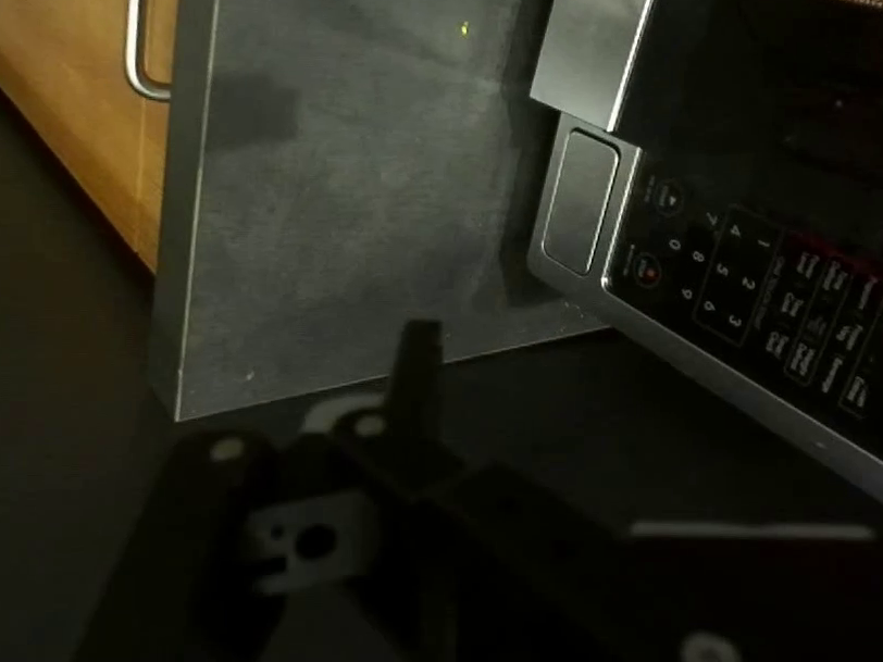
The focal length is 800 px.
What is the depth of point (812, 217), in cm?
31.0
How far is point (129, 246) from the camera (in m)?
0.58
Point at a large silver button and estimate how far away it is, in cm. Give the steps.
Location: (583, 203)
Endpoints: (562, 266), (594, 139)
Apparent span = √((594 − 562)² + (266 − 139)²) = 131 px
Real span ≈ 6.6 cm
Distance = focal length × real span ÷ apparent span = 800 × 6.6 ÷ 131 = 40.3 cm
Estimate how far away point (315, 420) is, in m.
0.39
